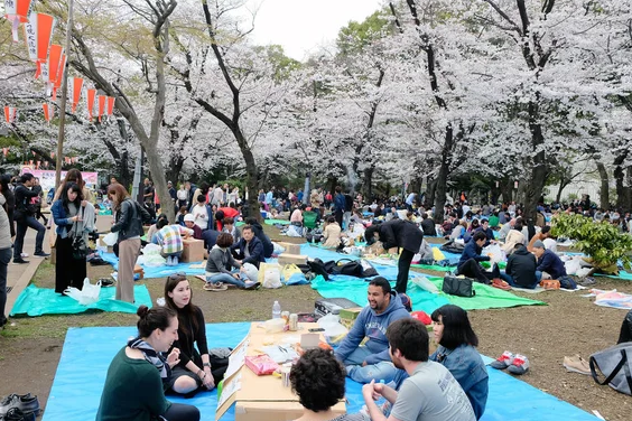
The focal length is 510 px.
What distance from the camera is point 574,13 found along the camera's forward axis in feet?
49.1

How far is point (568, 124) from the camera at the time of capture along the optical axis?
17760mm

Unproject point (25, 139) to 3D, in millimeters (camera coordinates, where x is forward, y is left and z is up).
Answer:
(25858, 14701, 3598)

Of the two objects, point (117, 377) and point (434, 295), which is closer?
point (117, 377)

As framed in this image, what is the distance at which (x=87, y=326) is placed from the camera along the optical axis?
5776 millimetres

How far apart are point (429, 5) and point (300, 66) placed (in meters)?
13.2

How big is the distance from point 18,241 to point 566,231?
1032 centimetres

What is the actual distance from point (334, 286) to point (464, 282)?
2.08 metres

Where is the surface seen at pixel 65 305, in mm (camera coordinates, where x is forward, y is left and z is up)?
(6394, 3125, -1181)

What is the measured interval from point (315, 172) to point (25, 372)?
26845 mm

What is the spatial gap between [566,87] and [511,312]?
389 inches

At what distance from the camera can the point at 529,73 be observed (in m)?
14.5

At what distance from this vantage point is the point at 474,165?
25463mm

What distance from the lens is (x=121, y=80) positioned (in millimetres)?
21970

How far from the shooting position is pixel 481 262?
10.8 meters

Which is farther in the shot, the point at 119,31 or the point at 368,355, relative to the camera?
the point at 119,31

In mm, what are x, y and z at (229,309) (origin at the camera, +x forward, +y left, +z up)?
(6884, 1165, -1330)

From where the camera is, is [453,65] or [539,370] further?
[453,65]

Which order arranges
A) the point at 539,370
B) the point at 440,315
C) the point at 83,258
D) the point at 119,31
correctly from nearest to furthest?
the point at 440,315 → the point at 539,370 → the point at 83,258 → the point at 119,31

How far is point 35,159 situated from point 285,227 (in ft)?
77.0

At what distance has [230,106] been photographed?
22.9 metres

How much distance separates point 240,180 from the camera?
31.1m

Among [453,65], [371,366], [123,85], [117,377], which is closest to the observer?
[117,377]
